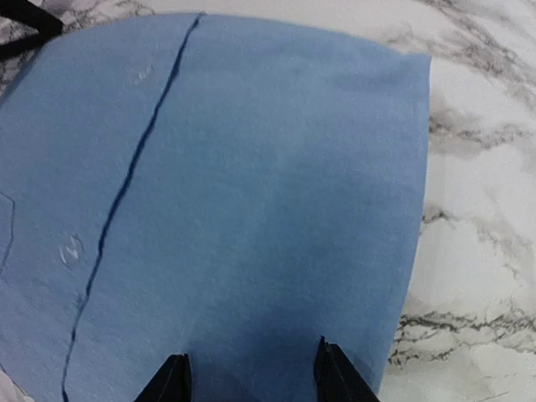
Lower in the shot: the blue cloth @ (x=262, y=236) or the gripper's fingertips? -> the gripper's fingertips
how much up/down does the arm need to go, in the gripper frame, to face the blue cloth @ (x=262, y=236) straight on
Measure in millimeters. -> up by 24
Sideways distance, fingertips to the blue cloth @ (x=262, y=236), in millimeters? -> right by 7
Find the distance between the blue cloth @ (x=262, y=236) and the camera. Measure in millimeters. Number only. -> 125
